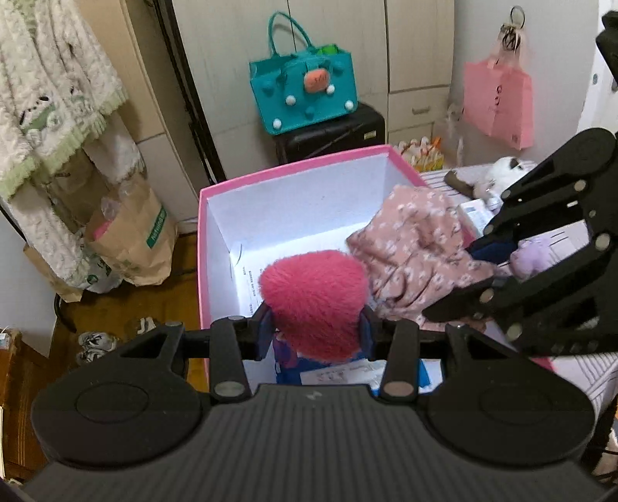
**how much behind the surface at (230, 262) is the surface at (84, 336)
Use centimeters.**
59.1 cm

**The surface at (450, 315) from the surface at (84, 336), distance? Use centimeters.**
137.5 cm

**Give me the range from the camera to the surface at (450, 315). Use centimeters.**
13.4 cm

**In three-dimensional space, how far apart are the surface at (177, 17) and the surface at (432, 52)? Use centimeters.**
95.8 cm

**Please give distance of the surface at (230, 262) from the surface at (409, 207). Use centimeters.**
23.4 cm

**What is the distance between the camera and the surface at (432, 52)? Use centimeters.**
92.5 cm

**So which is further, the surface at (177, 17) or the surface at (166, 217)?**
The surface at (166, 217)

